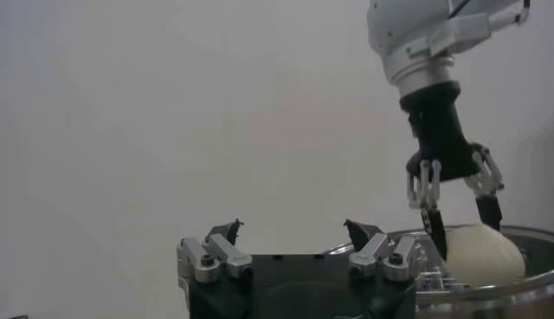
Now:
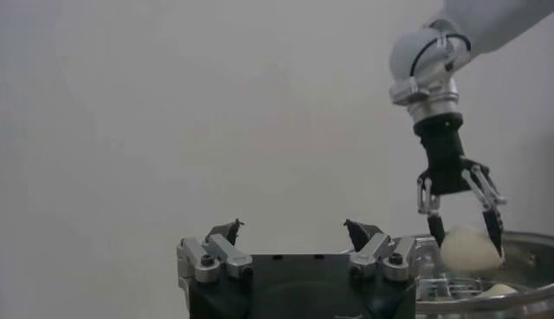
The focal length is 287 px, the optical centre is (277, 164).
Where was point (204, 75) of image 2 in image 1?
[203, 69]
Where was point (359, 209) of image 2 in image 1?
[356, 203]
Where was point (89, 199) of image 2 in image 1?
[88, 192]
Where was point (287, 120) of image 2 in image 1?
[286, 115]
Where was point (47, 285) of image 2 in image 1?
[46, 277]
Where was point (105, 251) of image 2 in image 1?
[103, 244]
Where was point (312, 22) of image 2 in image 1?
[311, 16]
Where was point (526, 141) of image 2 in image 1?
[523, 137]
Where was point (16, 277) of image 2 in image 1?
[15, 269]
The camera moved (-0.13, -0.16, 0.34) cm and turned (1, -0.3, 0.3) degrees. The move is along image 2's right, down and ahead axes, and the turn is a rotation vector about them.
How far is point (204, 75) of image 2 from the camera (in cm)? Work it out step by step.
Same point in image 1: (203, 69)
Lens distortion: small
Without the rotation = (203, 69) rotated by (-1, 0.3, -0.3) degrees = (205, 75)
Disparity in x = 205 - 204 = 1 px, too small to triangulate
Depth ≈ 65.8 cm
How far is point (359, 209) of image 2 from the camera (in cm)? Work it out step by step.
Same point in image 1: (356, 203)
Lens distortion: small
Without the rotation = (356, 203) rotated by (-1, 0.3, -0.3) degrees = (358, 208)
Disparity in x = 358 - 359 = -1 px, too small to triangulate
Depth ≈ 73.1 cm
